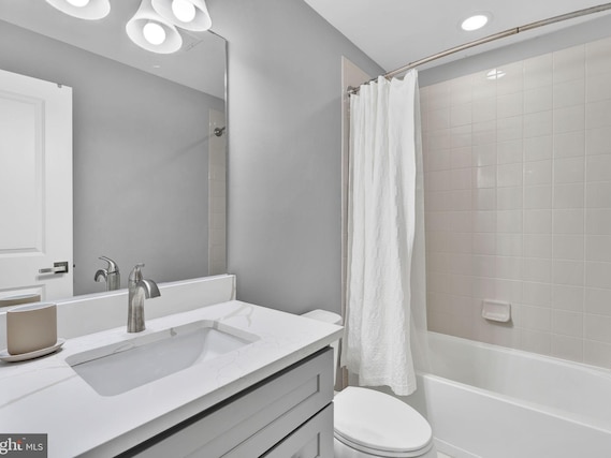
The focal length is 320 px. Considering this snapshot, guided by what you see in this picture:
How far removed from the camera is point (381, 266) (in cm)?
169

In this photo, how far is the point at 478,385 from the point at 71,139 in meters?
2.50

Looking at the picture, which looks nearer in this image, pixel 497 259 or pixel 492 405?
pixel 492 405

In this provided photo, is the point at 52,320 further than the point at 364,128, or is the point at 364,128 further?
the point at 364,128

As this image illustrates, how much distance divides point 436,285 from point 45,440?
2.34m

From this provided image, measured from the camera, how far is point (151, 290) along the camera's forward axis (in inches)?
35.6

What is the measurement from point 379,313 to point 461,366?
957mm

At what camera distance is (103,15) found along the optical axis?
40.3 inches

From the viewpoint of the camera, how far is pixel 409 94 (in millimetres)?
1618

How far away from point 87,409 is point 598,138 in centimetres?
251

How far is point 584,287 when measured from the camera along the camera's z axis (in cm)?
181

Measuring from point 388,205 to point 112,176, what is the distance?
1231mm

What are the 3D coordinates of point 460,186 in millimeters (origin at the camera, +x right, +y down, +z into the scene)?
(1108, -307, 2224)

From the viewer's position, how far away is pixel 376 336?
170cm

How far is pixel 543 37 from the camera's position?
75.2 inches

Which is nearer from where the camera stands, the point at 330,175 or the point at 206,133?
the point at 206,133

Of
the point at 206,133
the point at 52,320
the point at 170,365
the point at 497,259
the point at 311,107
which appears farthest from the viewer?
the point at 497,259

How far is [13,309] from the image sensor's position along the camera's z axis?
0.76m

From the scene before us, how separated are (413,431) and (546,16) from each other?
2.27 metres

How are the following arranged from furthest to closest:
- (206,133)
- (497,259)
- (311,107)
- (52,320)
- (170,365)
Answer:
(497,259) > (311,107) > (206,133) > (170,365) > (52,320)

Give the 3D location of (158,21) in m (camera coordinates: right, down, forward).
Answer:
(-0.52, -0.73, 1.14)

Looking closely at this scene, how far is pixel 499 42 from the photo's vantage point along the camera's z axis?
201 centimetres

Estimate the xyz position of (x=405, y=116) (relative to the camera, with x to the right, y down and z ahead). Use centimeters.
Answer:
(52, -59, 163)
